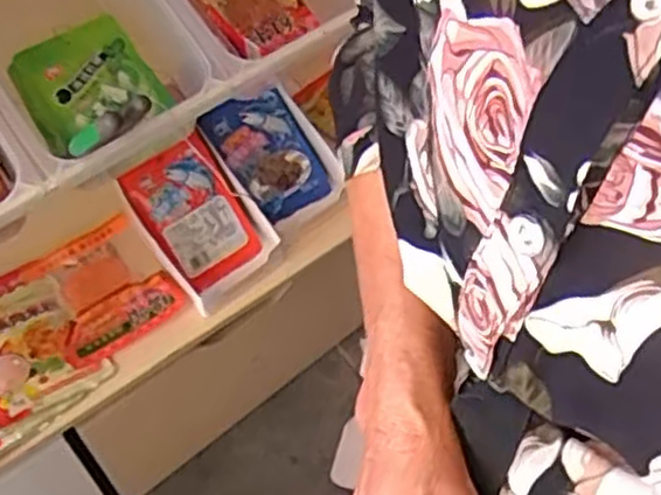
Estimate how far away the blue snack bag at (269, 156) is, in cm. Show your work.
Edges: (230, 98), (319, 211)
Real size ~ 18.9 cm
Size in the image = sqrt((319 - 230)**2 + (211 - 98)**2) = 144 px
Focal length ~ 810 px
Distance = focal length * real size / size in the image = 810 * 18.9 / 144 = 106.3 cm
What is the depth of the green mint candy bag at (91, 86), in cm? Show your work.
Edges: (29, 115), (140, 54)
Real size ~ 13.7 cm
Size in the image = sqrt((140 - 29)**2 + (115 - 54)**2) = 127 px
Distance = focal length * real size / size in the image = 810 * 13.7 / 127 = 87.4 cm
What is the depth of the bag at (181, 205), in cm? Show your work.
Edges: (154, 156), (232, 272)
Real size ~ 17.4 cm
Size in the image = sqrt((232 - 154)**2 + (272 - 156)**2) = 140 px
Distance = focal length * real size / size in the image = 810 * 17.4 / 140 = 100.7 cm
